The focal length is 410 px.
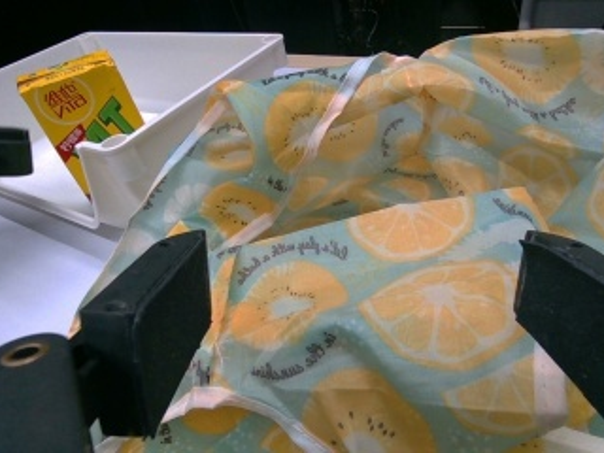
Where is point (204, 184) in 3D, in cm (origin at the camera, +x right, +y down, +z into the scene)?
(-5.4, -2.4, 23.2)

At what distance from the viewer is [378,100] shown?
7.92 inches

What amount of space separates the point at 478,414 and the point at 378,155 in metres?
0.16

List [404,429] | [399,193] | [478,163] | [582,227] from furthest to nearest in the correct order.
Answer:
[399,193], [478,163], [582,227], [404,429]

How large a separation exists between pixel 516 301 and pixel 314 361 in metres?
0.06

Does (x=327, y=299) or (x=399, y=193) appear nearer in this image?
(x=327, y=299)

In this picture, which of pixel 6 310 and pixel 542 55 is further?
pixel 6 310

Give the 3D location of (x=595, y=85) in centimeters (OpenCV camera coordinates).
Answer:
(13.3, -6.4, 17.7)

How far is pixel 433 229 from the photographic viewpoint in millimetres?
159

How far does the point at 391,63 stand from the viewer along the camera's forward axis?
0.21 metres

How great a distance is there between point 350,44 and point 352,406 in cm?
191.7

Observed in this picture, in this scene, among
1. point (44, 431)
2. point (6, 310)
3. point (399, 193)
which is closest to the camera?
point (44, 431)

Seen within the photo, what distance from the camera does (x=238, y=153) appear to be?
0.23 metres

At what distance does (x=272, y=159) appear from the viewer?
0.20m

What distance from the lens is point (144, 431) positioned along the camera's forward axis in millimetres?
70

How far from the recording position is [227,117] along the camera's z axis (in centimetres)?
22.2

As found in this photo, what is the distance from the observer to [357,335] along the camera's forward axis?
0.13m

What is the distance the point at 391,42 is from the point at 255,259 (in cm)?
205.0

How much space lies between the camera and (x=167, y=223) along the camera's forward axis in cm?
23.9

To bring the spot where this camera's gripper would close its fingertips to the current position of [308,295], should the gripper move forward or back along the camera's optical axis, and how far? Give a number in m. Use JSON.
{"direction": "forward", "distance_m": 0.045}

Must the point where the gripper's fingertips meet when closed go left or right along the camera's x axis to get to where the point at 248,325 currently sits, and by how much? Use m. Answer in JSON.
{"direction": "left", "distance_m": 0.035}

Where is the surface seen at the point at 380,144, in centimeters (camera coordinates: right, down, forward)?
(4.4, -4.6, 22.8)

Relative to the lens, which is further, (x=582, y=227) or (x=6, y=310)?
(x=6, y=310)

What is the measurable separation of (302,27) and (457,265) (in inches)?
62.54

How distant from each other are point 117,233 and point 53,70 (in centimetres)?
12.4

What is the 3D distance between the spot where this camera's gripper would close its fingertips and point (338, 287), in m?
0.04

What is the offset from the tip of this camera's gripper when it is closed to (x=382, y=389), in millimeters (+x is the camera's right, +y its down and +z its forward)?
(8, 42, 7)
